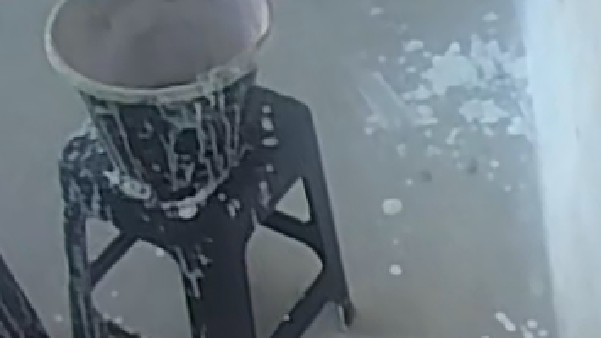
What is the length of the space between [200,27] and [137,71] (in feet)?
0.359

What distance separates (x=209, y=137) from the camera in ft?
4.748

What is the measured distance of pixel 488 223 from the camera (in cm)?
203.7

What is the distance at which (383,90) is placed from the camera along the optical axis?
2331 mm

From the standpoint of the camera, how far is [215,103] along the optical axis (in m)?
1.395

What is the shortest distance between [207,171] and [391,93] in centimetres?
89.4

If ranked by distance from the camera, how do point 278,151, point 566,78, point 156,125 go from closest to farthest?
point 156,125
point 278,151
point 566,78

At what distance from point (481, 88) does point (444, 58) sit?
116mm

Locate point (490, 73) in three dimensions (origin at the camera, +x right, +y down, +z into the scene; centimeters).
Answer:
(37.6, -19.0, 231.8)

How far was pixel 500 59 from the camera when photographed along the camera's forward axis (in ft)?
7.595

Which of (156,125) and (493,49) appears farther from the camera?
(493,49)

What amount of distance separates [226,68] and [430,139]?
92.8cm

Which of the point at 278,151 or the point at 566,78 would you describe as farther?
the point at 566,78

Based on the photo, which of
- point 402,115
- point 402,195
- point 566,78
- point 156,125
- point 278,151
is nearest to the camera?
point 156,125

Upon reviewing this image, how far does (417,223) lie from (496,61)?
46.0 centimetres

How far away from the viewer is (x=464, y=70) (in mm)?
2313

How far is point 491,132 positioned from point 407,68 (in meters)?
0.258

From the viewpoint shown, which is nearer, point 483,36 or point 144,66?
point 144,66

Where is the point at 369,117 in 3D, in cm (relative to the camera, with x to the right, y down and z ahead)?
(13.5, -10.1, 227.2)

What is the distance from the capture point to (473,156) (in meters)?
2.107

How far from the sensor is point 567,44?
67.77 inches

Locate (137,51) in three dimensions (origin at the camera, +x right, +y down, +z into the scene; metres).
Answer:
(-0.222, -0.161, 1.583)

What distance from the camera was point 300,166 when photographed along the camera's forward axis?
1.605 metres
